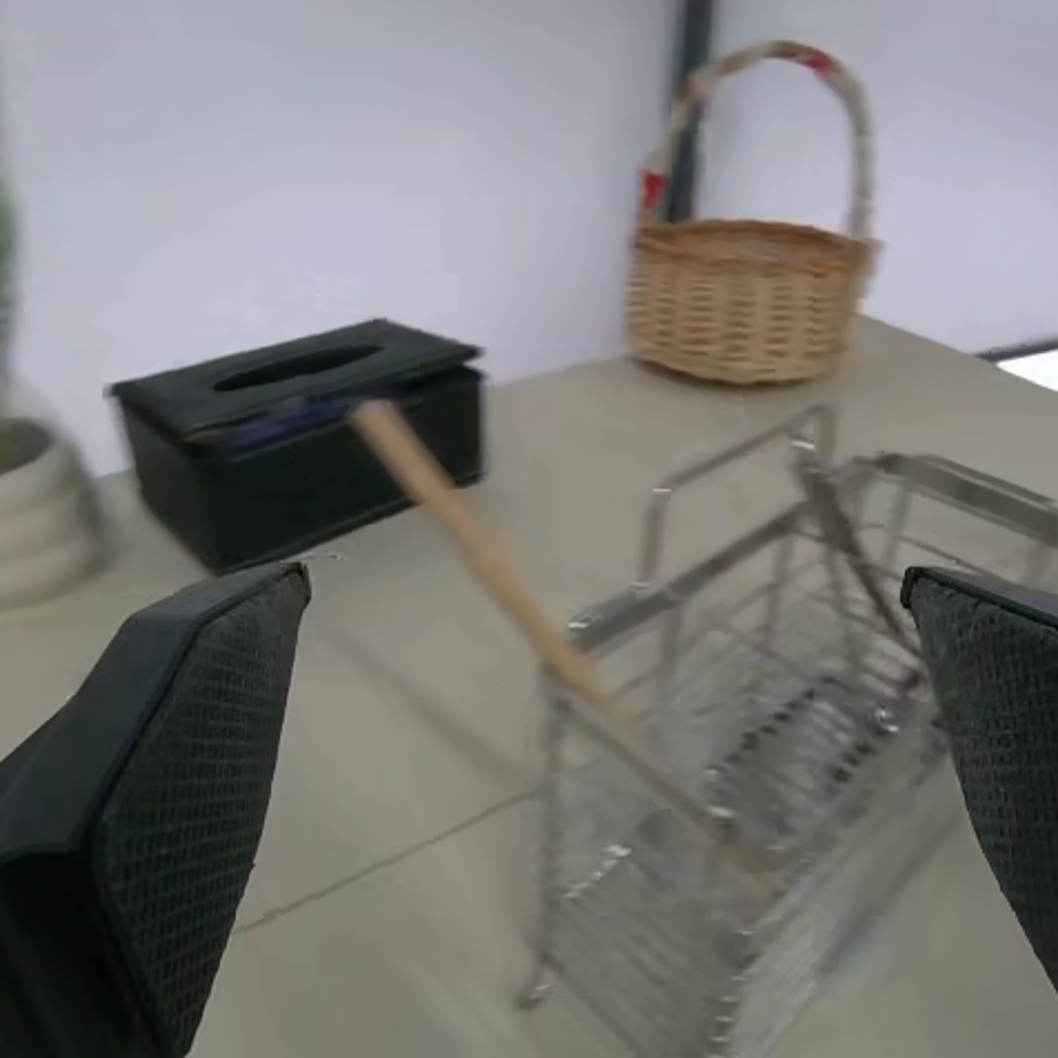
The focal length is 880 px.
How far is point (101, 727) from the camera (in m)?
0.06
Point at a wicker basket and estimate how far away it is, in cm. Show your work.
Position in the image: (734, 301)
Edge pixels: (642, 199), (870, 225)
Size in the image = √((870 − 642)² + (225 − 199)²) = 229 px
Physical size ≈ 19.1 cm
Depth = focal length × physical size ÷ size in the image = 880 × 19.1 ÷ 229 = 73.4 cm
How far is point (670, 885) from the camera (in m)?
0.23
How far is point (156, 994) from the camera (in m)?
0.07
